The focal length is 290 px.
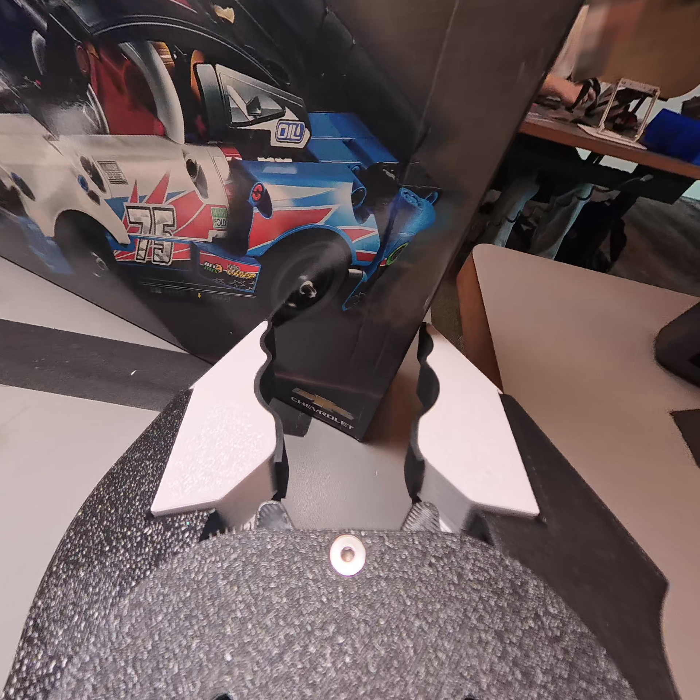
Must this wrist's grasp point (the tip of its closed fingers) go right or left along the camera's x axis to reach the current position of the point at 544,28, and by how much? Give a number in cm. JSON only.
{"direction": "right", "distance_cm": 3.8}

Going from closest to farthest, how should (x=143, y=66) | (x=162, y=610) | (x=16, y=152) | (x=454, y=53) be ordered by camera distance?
(x=162, y=610) < (x=454, y=53) < (x=143, y=66) < (x=16, y=152)

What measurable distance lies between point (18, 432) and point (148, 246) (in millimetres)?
133

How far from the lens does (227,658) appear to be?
0.039 metres

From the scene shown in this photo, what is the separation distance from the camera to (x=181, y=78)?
3.47 inches

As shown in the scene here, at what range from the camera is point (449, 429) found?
0.255 feet

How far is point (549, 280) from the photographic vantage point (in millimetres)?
250

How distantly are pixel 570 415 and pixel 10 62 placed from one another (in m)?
0.288

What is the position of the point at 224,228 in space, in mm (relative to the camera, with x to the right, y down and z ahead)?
(-52, -50, 121)

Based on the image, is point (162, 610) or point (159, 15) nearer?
point (162, 610)

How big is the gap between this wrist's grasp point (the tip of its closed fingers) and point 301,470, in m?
0.097

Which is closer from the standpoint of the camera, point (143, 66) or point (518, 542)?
point (518, 542)

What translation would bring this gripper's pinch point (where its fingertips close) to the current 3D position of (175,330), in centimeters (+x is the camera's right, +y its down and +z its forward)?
(-11.8, 0.1, 4.6)

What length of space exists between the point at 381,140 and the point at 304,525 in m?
0.178

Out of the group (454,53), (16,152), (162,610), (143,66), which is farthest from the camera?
(16,152)

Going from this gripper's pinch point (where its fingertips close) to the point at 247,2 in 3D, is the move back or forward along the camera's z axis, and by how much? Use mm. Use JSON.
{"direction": "back", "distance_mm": 81}

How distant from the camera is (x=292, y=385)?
0.183 metres

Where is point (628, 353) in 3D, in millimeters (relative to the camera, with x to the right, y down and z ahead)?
(194, 2, 205)

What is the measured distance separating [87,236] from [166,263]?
5.8 cm

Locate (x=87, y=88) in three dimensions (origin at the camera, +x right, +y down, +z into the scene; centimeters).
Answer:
(-9.2, -9.1, 10.2)

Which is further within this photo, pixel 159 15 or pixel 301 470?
pixel 301 470

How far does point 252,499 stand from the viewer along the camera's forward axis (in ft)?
0.220

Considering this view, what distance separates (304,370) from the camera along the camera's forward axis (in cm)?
16.7

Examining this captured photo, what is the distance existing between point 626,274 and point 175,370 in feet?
8.843

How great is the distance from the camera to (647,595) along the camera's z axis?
0.158 feet

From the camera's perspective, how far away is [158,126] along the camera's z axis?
0.334 feet

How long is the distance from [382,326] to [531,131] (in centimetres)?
136.1
